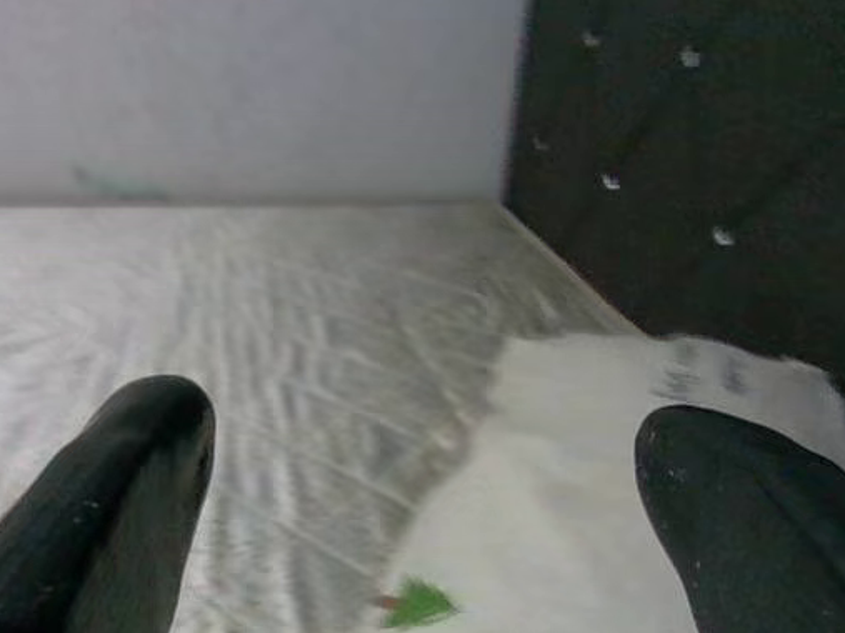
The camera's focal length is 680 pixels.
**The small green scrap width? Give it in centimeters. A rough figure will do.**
4 centimetres.

